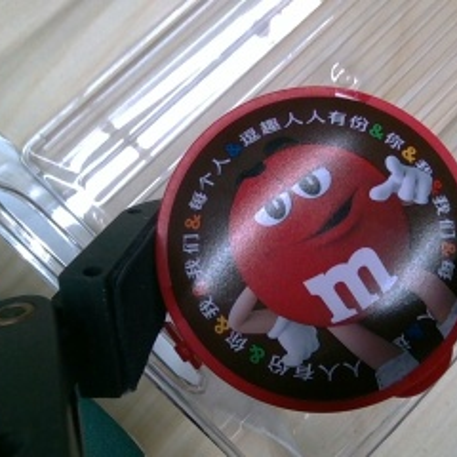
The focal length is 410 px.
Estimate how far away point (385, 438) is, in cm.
17.7
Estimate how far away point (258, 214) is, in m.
0.08
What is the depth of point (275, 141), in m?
0.08
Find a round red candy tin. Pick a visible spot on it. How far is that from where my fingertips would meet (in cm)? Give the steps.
Where the fingertips would meet: at (320, 236), depth ≈ 11.2 cm
Round red candy tin: at (320, 242), depth ≈ 8.3 cm
Forward = object depth - fingertip depth = 8.3 - 11.2 = -2.9 cm
Right of the fingertips ≈ -0.2 cm
Down from the fingertips ≈ 0.1 cm
Total distance = √(forward² + right² + down²) = √((-2.9)² + (-0.2)² + 0.1²) = 2.9 cm
